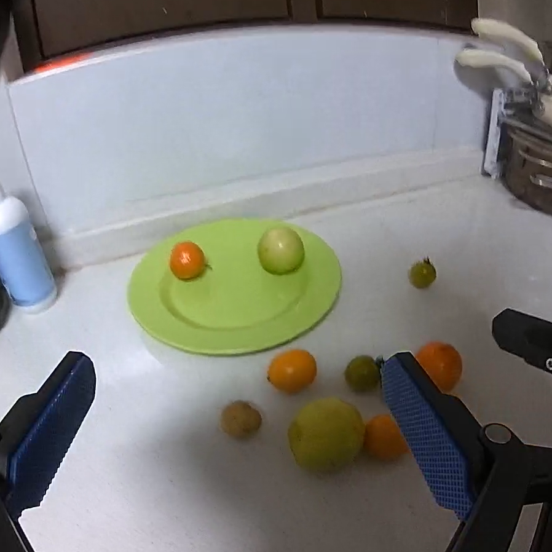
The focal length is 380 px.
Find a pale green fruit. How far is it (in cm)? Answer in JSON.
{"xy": [280, 249], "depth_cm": 38.1}
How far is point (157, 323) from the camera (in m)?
0.338
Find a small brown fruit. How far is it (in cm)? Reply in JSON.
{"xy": [241, 418], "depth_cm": 24.0}
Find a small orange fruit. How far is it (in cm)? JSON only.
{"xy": [188, 260], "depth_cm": 38.7}
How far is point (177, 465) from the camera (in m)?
0.233
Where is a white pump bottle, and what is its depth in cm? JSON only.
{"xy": [13, 252], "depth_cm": 34.0}
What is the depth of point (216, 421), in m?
0.263
